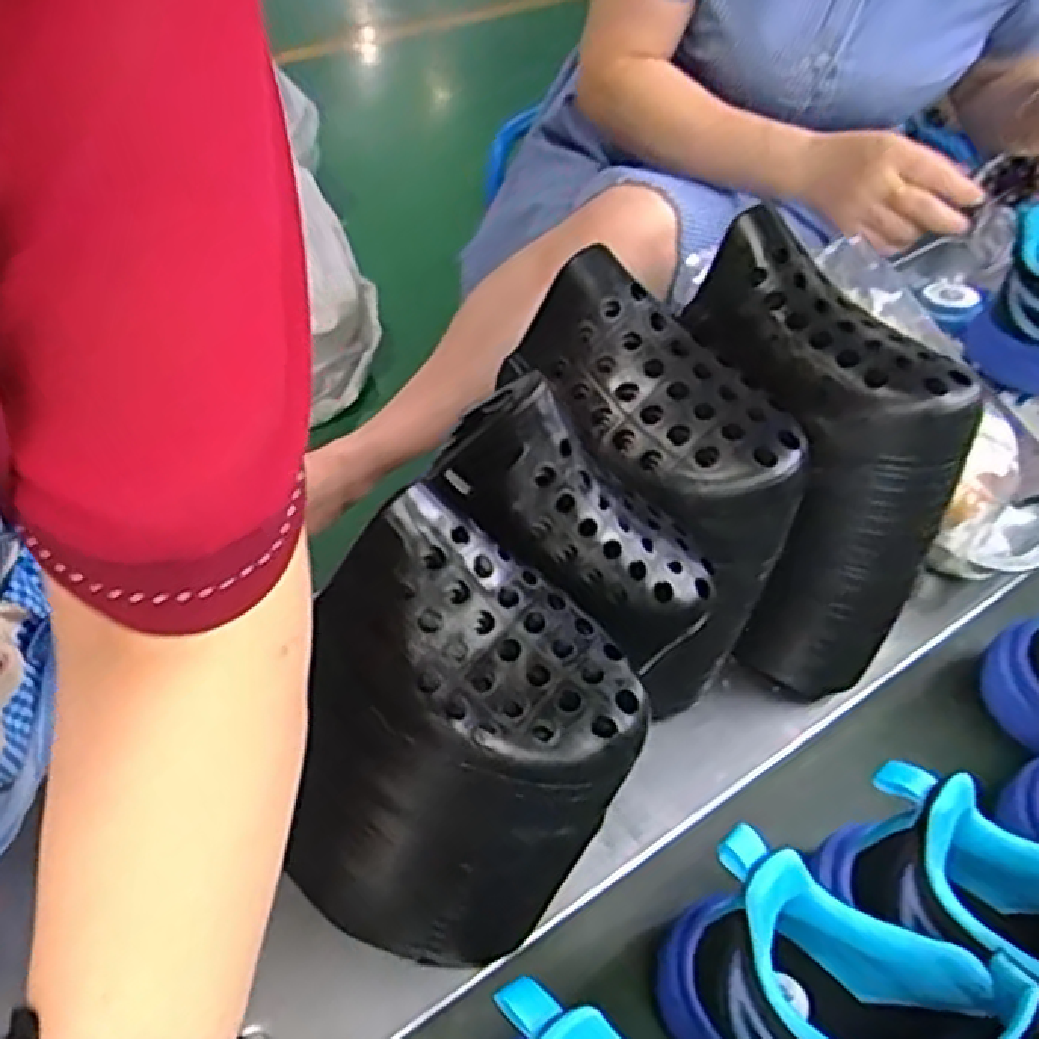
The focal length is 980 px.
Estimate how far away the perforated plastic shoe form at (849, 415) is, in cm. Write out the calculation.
Edge pixels: (781, 217), (784, 694)
True size ≈ 25.9 cm
Apparent size = √((784 − 781)² + (694 − 217)²) = 477 px
Depth = focal length × true size ÷ apparent size = 980 × 25.9 ÷ 477 = 53.2 cm
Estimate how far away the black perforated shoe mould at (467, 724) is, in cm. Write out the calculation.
Edge pixels: (547, 583), (322, 915)
True size ≈ 16.7 cm
Apparent size = √((547 − 322)² + (915 − 583)²) = 401 px
Depth = focal length × true size ÷ apparent size = 980 × 16.7 ÷ 401 = 40.8 cm
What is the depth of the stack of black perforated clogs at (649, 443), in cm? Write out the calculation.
Edge pixels: (570, 260), (740, 635)
True size ≈ 21.5 cm
Apparent size = √((740 − 570)² + (635 − 260)²) = 412 px
Depth = focal length × true size ÷ apparent size = 980 × 21.5 ÷ 412 = 51.1 cm
